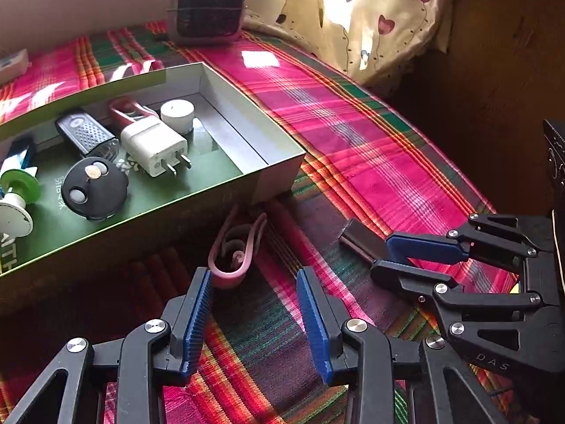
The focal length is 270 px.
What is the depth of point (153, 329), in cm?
7.6
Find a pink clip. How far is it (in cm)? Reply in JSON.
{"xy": [230, 248], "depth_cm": 15.0}
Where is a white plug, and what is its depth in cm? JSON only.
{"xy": [152, 143], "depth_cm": 16.8}
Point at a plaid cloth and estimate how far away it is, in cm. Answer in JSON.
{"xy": [254, 409], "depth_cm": 10.1}
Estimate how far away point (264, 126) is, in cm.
19.1
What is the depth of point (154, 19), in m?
0.43
